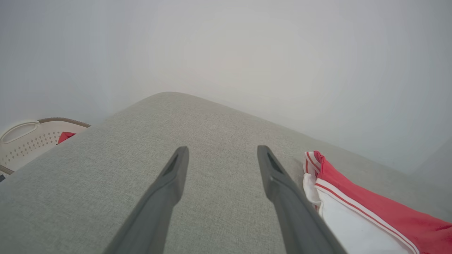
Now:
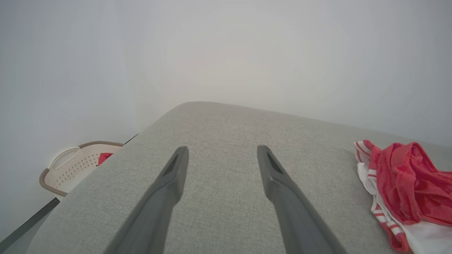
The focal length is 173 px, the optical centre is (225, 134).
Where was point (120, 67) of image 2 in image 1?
[100, 40]
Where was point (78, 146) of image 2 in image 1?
[37, 121]
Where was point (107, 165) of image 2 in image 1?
[61, 149]
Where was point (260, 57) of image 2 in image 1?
[251, 59]
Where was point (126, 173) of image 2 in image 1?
[81, 162]
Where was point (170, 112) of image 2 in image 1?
[146, 100]
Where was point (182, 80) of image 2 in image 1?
[167, 68]
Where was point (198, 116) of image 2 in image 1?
[177, 109]
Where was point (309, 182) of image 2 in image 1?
hidden
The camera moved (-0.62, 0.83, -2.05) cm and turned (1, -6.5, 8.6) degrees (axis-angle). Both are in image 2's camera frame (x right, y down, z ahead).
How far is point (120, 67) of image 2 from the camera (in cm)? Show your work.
Match in image 1: (100, 40)
Lens distortion: too large to triangulate
Depth by eye ≈ 76.2 cm
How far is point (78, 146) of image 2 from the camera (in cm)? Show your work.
Match in image 1: (37, 121)
Lens distortion: too large to triangulate
Depth by eye ≈ 65.7 cm
